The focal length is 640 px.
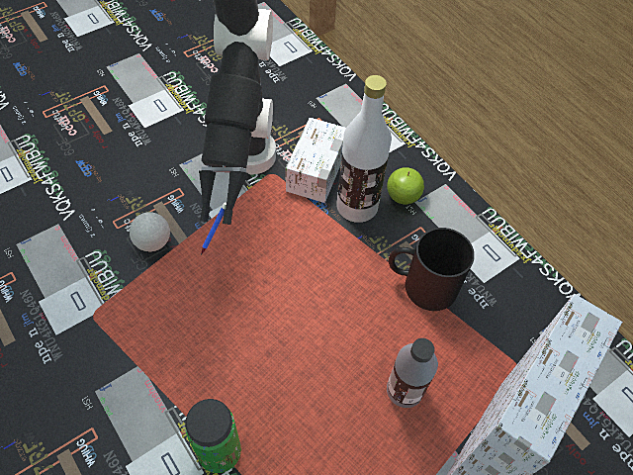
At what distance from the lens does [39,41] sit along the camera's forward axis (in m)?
1.371

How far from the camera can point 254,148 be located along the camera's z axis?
115.9cm

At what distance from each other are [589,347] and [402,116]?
172.4cm

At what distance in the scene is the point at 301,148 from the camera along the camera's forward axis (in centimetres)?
114.2

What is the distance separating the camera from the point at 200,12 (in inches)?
56.64

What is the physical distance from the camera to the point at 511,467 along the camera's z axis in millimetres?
696

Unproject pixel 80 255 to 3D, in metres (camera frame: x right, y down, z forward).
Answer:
(-0.403, 0.031, 1.088)

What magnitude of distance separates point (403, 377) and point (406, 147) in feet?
1.705

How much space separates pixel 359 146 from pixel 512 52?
5.915 ft

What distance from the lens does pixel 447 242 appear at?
3.388ft

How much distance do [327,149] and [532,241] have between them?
1143 millimetres

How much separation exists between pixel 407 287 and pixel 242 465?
0.382 metres

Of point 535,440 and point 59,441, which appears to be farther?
point 59,441

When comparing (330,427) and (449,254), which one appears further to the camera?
(449,254)

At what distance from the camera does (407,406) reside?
0.957 meters

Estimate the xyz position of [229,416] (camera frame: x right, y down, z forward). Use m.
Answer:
(-0.108, 0.224, 0.799)

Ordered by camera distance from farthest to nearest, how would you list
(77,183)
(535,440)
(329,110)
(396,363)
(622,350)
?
(329,110), (77,183), (622,350), (396,363), (535,440)

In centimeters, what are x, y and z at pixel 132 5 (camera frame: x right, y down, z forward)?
(-41.8, -52.5, 144.4)

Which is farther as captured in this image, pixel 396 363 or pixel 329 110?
pixel 329 110

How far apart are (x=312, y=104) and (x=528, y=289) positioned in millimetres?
558

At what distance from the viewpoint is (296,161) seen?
1.126 meters

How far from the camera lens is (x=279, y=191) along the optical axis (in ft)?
3.855

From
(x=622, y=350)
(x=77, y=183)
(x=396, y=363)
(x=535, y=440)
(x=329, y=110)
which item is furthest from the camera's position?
(x=329, y=110)
